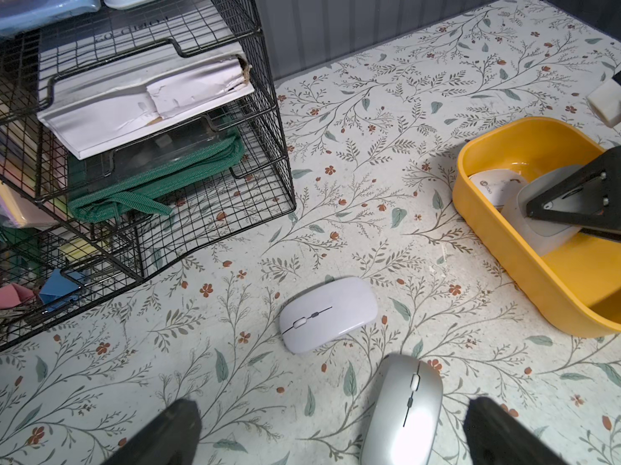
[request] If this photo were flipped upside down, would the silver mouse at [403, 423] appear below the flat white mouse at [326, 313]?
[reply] no
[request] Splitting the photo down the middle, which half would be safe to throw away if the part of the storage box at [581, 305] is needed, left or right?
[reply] left
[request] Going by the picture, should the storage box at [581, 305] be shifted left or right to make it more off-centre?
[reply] right
